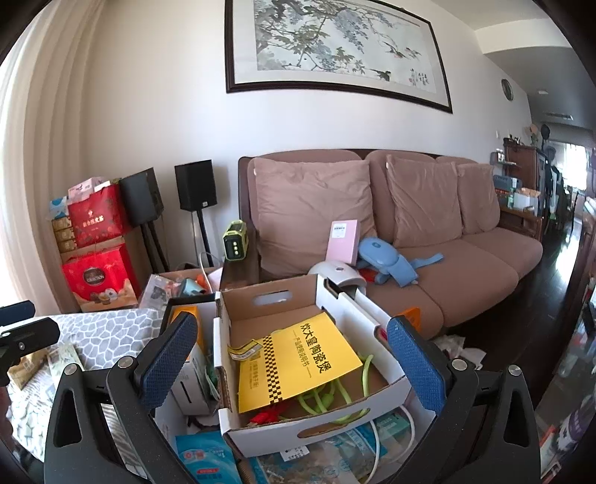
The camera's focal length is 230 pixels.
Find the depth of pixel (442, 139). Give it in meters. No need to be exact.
1.35
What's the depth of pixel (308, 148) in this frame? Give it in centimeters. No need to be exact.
119
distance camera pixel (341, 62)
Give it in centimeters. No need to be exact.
105
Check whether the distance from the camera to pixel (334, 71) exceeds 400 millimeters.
yes
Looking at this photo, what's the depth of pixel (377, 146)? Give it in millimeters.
1265
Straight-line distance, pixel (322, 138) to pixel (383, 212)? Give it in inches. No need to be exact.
21
